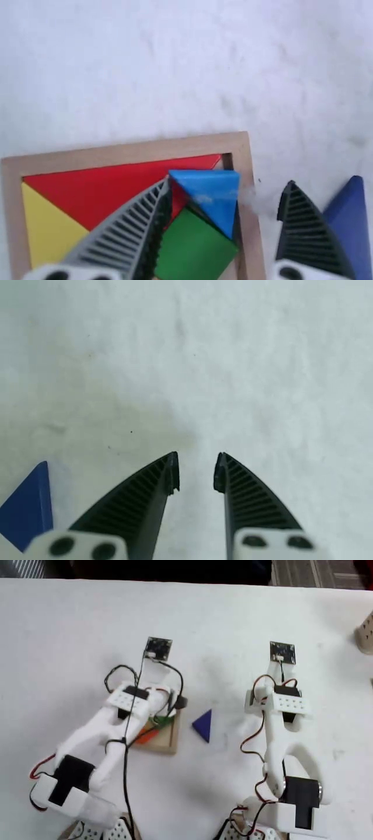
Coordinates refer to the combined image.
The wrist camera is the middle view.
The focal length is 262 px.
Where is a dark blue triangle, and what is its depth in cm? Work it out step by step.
Location: (26, 504)
Opposite edges: (15, 490), (52, 523)
Apparent size = √((52 − 15)² + (523 − 490)²) = 50 px
True size ≈ 2.7 cm
Distance from the camera = focal length × true size / apparent size = 262 × 2.7 / 50 = 14.1 cm
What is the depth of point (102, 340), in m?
0.140
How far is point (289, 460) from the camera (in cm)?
14.4
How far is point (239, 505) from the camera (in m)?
0.093
